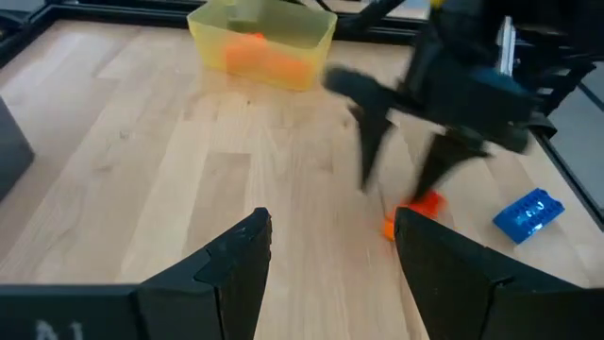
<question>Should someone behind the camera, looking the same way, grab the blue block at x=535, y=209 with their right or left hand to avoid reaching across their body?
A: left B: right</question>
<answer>B</answer>
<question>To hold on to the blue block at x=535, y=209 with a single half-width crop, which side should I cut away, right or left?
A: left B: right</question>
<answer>A</answer>
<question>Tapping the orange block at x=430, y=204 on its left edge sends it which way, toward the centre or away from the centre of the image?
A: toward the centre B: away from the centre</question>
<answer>B</answer>
